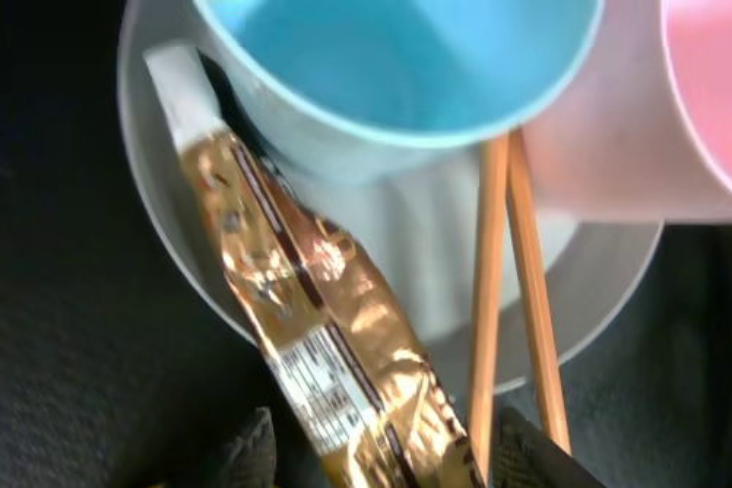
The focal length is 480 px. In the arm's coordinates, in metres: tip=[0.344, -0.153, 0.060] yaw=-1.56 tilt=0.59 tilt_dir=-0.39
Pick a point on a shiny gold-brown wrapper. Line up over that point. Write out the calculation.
Shiny gold-brown wrapper: at (313, 307)
Where the gripper would land: (359, 408)
Error right in the image ≈ -0.012 m
Error up in the image ≈ 0.025 m
Image right, in the arm's axes = (cos(yaw), sin(yaw)) = (cos(-1.56), sin(-1.56)) = (0.011, -1.000)
Image up, in the arm's axes = (-sin(yaw), cos(yaw)) = (1.000, 0.011)
Move = error right * image right + error up * image up = -0.012 * (0.011, -1.000) + 0.025 * (1.000, 0.011) = (0.025, 0.012) m
New position = tip + move = (0.344, -0.153) + (0.025, 0.012) = (0.369, -0.141) m
Length of the move = sqrt(0.025^2 + 0.012^2) = 0.028 m
Lined up to begin with (within 0.02 m)? 0.028 >= 0.02, so no
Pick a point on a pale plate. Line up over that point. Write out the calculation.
Pale plate: at (576, 278)
Where the gripper would land: (359, 408)
Error right in the image ≈ 0.089 m
Error up in the image ≈ 0.037 m
Image right, in the arm's axes = (cos(yaw), sin(yaw)) = (cos(-1.56), sin(-1.56)) = (0.011, -1.000)
Image up, in the arm's axes = (-sin(yaw), cos(yaw)) = (1.000, 0.011)
Move = error right * image right + error up * image up = 0.089 * (0.011, -1.000) + 0.037 * (1.000, 0.011) = (0.038, -0.089) m
New position = tip + move = (0.344, -0.153) + (0.038, -0.089) = (0.382, -0.242) m
Length of the move = sqrt(0.038^2 + (-0.089)^2) = 0.097 m
Lined up to begin with (within 0.02 m)? 0.097 >= 0.02, so no
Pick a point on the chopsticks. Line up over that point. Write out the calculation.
Chopsticks: at (488, 292)
Where the gripper would land: (359, 408)
Error right in the image ≈ 0.042 m
Error up in the image ≈ 0.030 m
Image right, in the arm's axes = (cos(yaw), sin(yaw)) = (cos(-1.56), sin(-1.56)) = (0.011, -1.000)
Image up, in the arm's axes = (-sin(yaw), cos(yaw)) = (1.000, 0.011)
Move = error right * image right + error up * image up = 0.042 * (0.011, -1.000) + 0.030 * (1.000, 0.011) = (0.030, -0.042) m
New position = tip + move = (0.344, -0.153) + (0.030, -0.042) = (0.374, -0.195) m
Length of the move = sqrt(0.030^2 + (-0.042)^2) = 0.052 m
Lined up to begin with (within 0.02 m)? 0.052 >= 0.02, so no
